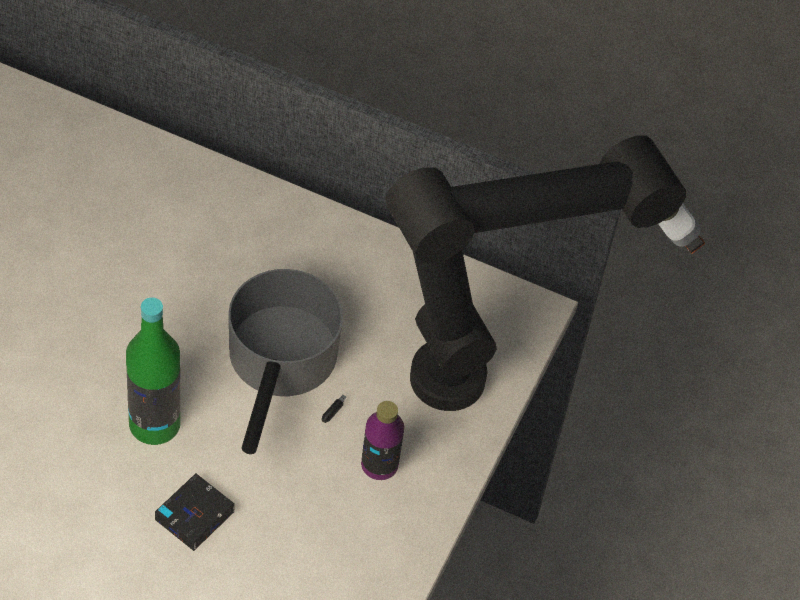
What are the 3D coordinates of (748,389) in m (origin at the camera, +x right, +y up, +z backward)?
(0.701, -0.180, -4.288)

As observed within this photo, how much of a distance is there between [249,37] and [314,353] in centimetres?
164.1

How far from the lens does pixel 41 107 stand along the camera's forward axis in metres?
3.475

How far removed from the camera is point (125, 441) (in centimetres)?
312.6

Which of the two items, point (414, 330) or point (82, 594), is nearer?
point (82, 594)

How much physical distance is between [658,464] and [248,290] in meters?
1.254

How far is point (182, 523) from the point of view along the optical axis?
9.921ft

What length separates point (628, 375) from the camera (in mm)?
4284

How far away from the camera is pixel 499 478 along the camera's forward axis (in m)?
4.000

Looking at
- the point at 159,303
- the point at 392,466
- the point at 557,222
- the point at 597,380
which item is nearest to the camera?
the point at 159,303

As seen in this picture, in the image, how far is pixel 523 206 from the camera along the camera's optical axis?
2.857 meters

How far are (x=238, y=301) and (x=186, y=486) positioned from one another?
30.8 centimetres

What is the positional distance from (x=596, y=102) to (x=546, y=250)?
134.0 cm

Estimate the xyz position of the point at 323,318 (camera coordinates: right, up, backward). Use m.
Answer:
(-0.117, -0.028, -3.263)

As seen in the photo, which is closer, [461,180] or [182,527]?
[182,527]

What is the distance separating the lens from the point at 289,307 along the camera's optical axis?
10.767ft

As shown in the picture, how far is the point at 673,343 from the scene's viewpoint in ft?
14.234
